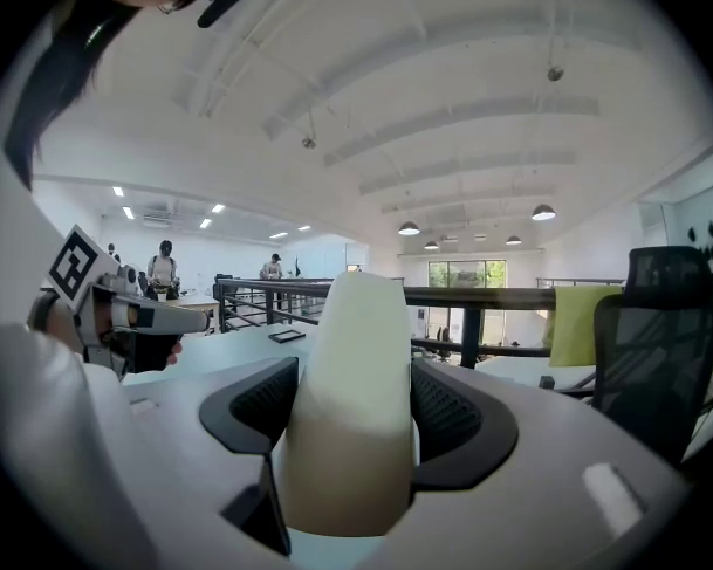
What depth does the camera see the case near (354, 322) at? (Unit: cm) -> ~10.0 cm.
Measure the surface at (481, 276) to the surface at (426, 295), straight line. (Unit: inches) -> ~230.0 in.
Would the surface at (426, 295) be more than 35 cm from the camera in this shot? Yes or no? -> Yes.
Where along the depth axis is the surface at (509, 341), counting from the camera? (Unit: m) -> ~4.413 m.
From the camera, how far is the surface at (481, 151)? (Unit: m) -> ~2.536 m.
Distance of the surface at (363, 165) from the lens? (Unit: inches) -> ~140.6 in.
